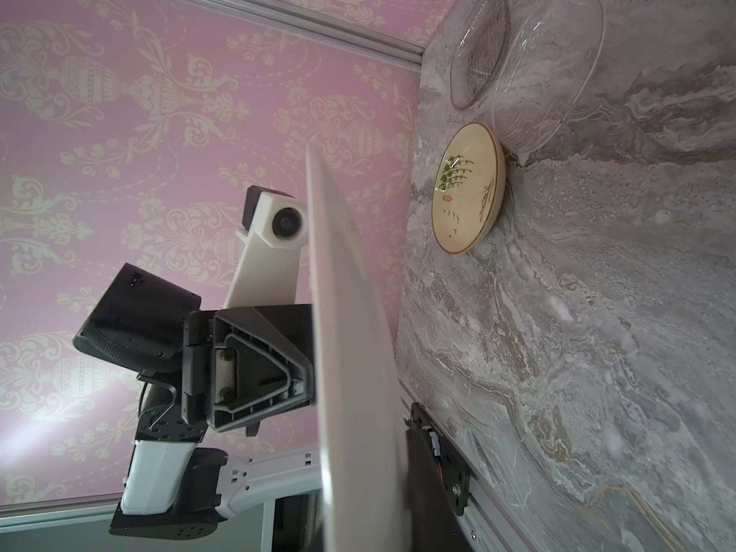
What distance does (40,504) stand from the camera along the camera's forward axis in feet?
2.281

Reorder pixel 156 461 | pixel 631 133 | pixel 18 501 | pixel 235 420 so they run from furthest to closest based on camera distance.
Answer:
pixel 18 501 → pixel 156 461 → pixel 631 133 → pixel 235 420

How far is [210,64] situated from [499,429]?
838 millimetres

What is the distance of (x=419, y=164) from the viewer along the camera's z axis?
2.248 feet

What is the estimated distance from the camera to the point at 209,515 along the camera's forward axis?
42.4 cm

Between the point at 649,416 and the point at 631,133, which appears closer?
the point at 649,416

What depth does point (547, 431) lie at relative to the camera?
1.022ft

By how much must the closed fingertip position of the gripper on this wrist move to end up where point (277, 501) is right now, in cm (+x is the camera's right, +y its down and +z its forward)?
(-20.1, 41.5, 61.1)

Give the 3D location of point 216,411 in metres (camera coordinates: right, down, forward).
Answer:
(-0.085, 0.072, 0.183)

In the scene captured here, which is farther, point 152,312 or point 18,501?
point 18,501

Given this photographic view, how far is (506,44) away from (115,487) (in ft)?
3.573

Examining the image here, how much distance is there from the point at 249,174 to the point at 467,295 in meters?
0.546

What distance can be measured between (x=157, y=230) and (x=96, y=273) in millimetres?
138

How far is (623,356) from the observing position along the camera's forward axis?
24.3 cm

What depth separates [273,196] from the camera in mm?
208

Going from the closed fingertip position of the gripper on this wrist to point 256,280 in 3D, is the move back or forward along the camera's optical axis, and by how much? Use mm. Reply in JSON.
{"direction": "forward", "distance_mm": 126}

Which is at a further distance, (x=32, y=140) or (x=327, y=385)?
(x=32, y=140)

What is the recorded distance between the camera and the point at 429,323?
594mm

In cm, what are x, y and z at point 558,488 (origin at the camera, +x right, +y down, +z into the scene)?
(18.7, 19.5, 29.6)

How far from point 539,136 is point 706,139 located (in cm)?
16.4

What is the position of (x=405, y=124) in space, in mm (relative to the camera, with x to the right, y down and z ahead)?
(99, -367, 792)

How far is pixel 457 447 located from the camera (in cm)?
47.5

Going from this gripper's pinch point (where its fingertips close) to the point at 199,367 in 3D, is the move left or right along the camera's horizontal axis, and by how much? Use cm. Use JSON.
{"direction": "left", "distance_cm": 10.9}

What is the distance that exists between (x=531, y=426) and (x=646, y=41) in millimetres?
351

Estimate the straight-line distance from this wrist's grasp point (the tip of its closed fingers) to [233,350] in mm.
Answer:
127

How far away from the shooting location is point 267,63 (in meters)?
0.703

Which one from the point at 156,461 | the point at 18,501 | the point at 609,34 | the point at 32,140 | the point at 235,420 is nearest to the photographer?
the point at 235,420
